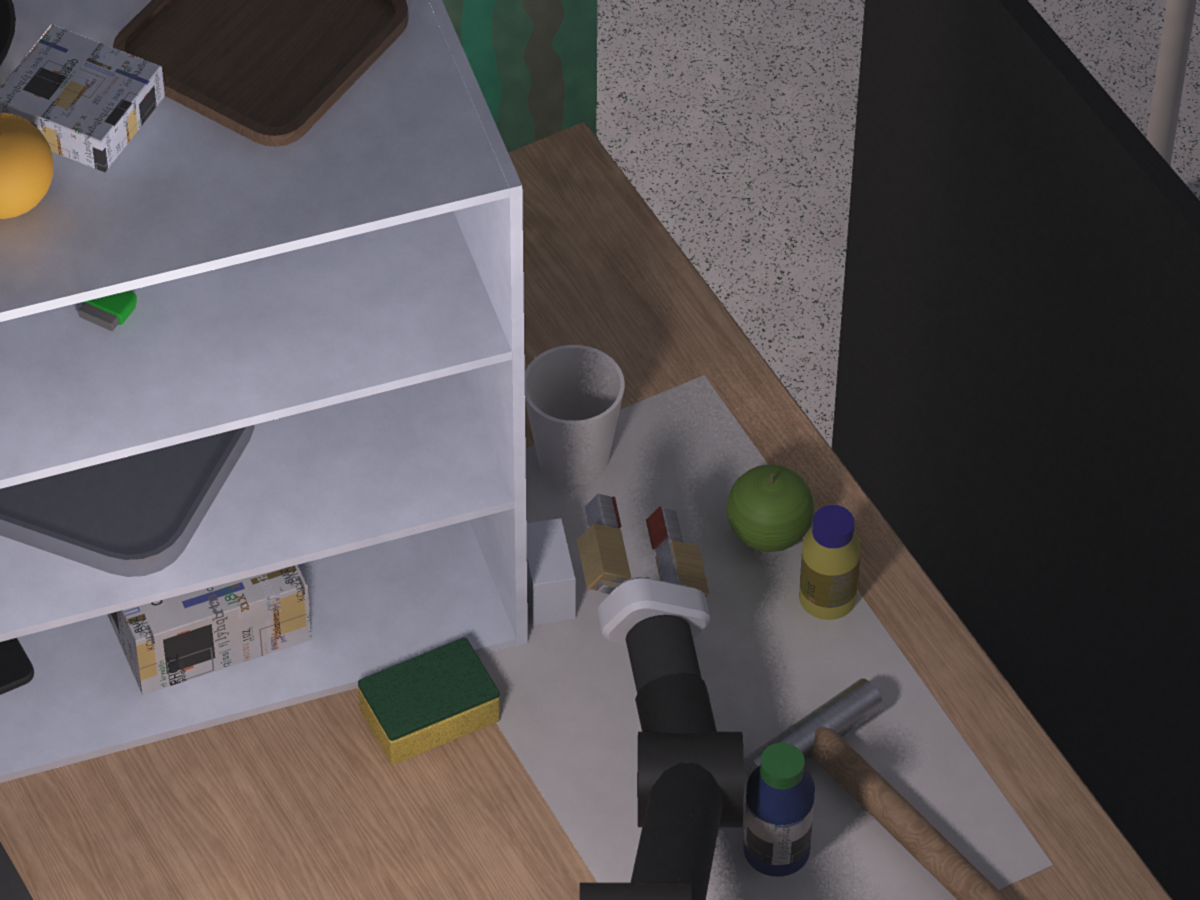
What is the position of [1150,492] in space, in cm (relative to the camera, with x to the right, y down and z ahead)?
(43.9, 3.4, 353.9)

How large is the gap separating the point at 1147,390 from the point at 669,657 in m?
0.570

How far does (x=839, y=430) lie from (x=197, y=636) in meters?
1.066

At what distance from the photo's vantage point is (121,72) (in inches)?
112.91

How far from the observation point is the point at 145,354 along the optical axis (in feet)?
9.748

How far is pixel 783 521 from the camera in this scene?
10.661ft

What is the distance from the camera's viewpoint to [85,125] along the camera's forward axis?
2.839 metres

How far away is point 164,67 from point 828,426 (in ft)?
4.919

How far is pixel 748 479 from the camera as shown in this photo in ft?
10.706

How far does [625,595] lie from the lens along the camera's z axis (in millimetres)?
3109

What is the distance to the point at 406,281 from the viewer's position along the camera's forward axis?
3.013 metres

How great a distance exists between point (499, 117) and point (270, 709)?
1.855 feet

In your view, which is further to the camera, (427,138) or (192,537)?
(192,537)

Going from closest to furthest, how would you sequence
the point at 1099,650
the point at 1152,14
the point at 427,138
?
the point at 427,138, the point at 1099,650, the point at 1152,14

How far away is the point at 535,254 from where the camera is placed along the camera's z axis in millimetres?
3473

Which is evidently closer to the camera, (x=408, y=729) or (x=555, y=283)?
(x=408, y=729)

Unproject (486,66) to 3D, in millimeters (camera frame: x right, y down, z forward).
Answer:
(-88, -298, 3449)
